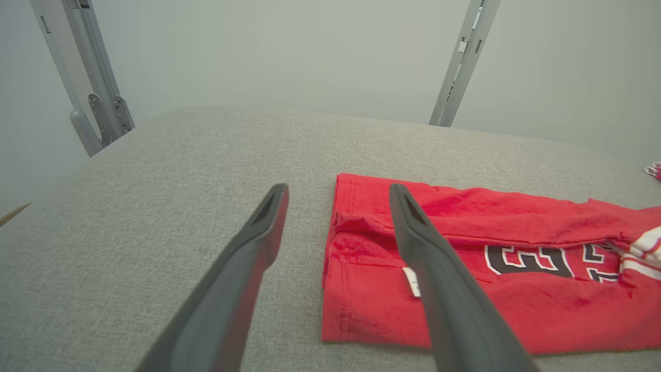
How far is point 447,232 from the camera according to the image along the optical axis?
212mm

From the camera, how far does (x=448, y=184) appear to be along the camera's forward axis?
0.987 ft

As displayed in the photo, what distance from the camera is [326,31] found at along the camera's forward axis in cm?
66.1

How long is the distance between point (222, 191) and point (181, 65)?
637 millimetres

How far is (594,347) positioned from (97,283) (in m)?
0.36

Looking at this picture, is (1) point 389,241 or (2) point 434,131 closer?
(1) point 389,241

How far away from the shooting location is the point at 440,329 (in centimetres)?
6.0

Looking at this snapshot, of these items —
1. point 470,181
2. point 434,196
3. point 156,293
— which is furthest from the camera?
point 470,181

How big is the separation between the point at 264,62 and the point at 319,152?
501mm

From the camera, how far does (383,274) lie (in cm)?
18.5

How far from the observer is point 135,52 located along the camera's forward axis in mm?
680

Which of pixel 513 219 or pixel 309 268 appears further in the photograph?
pixel 513 219

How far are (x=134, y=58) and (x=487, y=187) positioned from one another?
35.69 inches

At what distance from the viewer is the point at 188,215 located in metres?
0.23

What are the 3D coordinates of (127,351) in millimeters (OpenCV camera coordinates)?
(-126, 108, 149)

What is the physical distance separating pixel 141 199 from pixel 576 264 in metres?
0.42

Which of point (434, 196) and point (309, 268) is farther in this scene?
point (434, 196)

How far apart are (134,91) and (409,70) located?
82.2 centimetres

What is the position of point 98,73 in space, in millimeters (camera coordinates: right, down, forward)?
(-668, -303, 696)

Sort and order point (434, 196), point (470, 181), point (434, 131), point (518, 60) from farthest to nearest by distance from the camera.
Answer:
point (518, 60) → point (434, 131) → point (470, 181) → point (434, 196)

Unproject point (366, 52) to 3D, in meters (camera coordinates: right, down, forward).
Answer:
(0.100, -0.344, 0.691)

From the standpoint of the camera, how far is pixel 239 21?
645 millimetres

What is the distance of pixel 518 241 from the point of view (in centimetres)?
21.7
